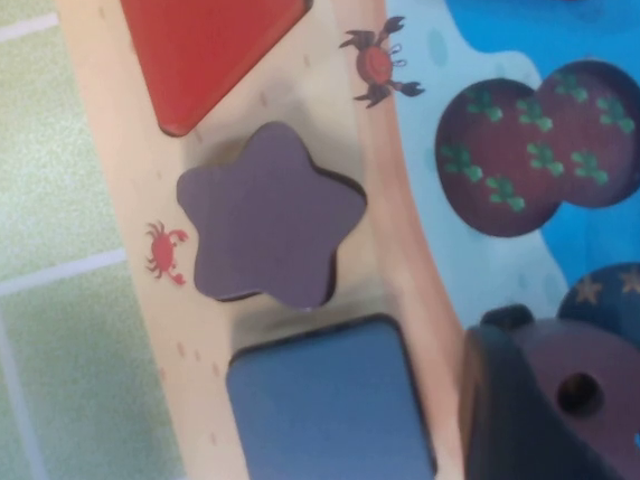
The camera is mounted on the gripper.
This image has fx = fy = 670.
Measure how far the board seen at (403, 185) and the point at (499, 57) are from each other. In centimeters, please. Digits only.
3.0
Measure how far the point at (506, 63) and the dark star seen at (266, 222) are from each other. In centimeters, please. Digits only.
5.4
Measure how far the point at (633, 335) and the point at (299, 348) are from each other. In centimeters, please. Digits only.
6.2
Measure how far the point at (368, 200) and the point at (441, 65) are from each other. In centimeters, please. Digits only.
2.9
